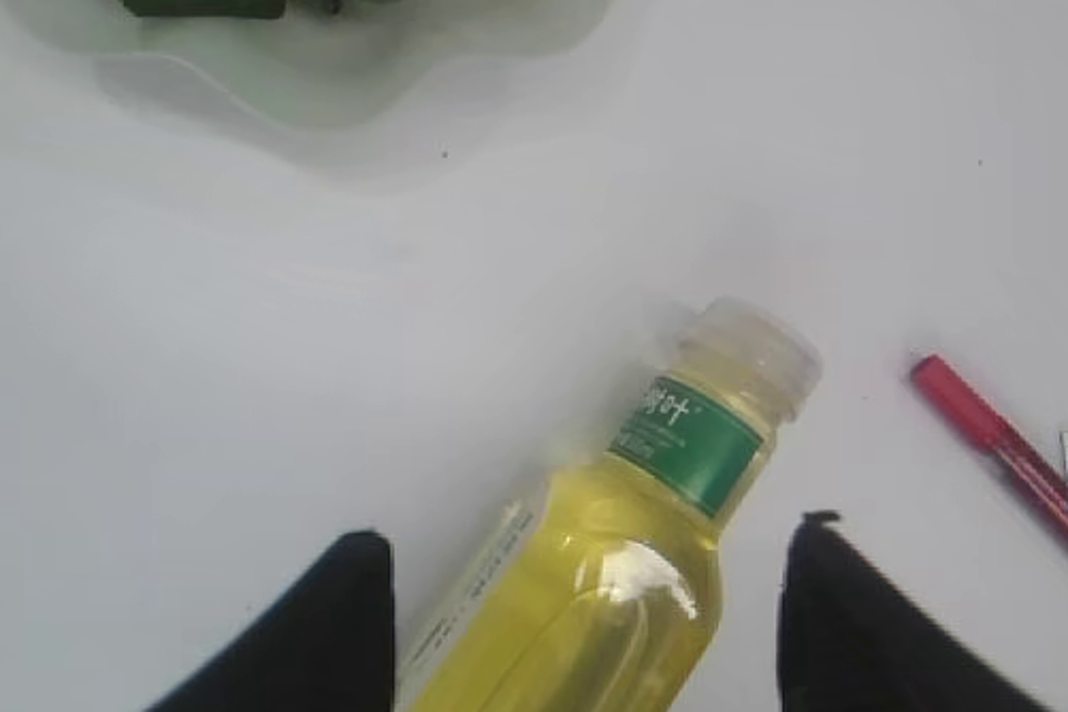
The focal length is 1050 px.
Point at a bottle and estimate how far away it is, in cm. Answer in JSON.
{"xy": [538, 683], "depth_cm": 27.6}
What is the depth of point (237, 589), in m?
0.318
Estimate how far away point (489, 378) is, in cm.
33.5
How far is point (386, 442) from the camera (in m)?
0.328
